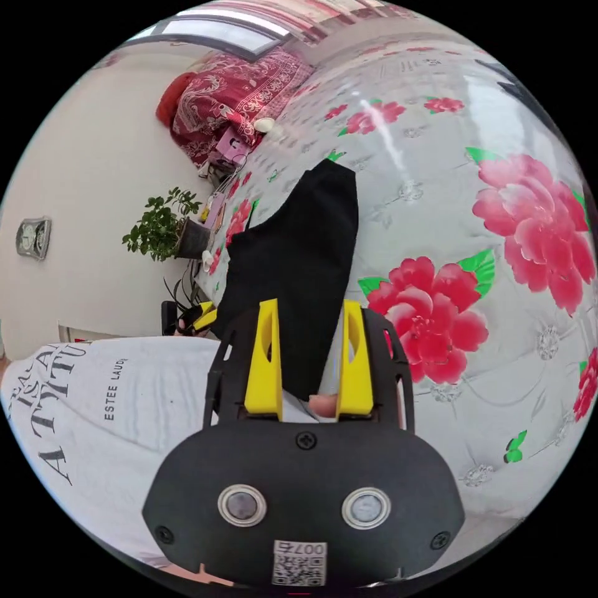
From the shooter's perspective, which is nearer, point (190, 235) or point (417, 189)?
point (417, 189)

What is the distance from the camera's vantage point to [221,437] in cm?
4.4

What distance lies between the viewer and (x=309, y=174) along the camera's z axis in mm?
231

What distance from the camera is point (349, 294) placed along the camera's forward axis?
9.21 inches

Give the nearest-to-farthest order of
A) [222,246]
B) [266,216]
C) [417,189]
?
[417,189]
[266,216]
[222,246]

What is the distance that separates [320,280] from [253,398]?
0.203 m

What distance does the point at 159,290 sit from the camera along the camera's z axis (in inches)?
42.08

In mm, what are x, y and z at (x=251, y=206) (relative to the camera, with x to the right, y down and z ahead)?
(-176, -350, 549)

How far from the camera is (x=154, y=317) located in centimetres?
105.8

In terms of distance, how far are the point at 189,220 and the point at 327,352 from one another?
956mm

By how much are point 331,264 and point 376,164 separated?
201mm

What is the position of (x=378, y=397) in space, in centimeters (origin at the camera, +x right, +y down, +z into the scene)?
(3.1, 3.7, 6.1)

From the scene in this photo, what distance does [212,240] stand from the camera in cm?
84.0

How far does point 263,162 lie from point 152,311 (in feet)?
4.088

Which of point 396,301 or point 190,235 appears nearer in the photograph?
point 396,301

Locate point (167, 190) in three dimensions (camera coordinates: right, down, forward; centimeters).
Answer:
(-104.2, -89.7, 94.7)

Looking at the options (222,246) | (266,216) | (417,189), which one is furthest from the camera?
(222,246)

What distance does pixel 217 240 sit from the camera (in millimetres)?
774

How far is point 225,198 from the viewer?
2.913 ft

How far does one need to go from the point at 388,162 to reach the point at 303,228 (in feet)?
0.619

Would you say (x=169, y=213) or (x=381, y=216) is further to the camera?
(x=169, y=213)

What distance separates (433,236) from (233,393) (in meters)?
0.238

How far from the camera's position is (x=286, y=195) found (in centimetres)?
39.5
